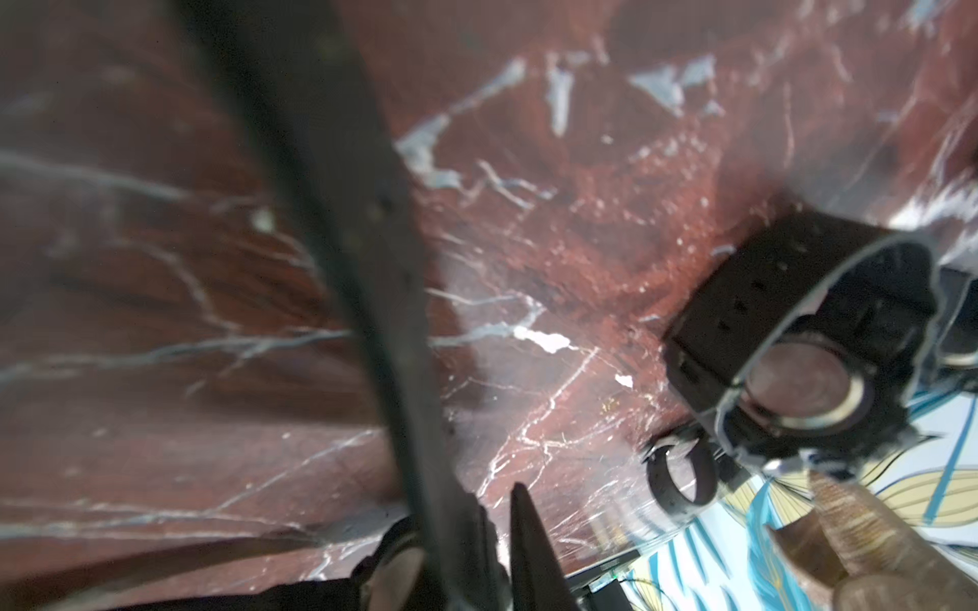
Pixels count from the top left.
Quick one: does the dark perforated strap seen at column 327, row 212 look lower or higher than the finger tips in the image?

In the image, the dark perforated strap seen at column 327, row 212 appears higher than the finger tips.

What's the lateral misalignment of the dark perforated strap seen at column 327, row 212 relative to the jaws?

Close to 0.023 metres left.

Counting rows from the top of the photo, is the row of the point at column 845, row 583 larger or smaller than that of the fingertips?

The row number is larger for the point at column 845, row 583.

